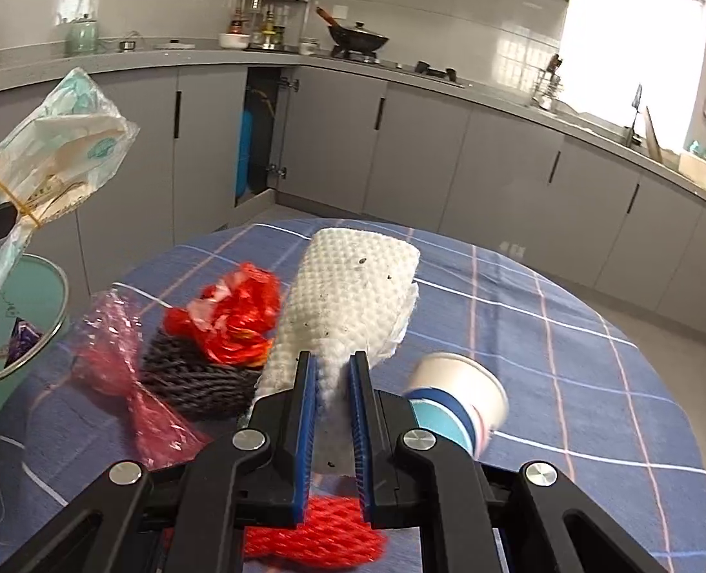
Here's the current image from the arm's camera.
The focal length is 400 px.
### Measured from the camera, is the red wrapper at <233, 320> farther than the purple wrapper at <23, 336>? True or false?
False

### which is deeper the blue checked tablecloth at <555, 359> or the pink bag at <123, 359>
blue checked tablecloth

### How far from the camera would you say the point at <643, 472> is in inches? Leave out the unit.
9.6

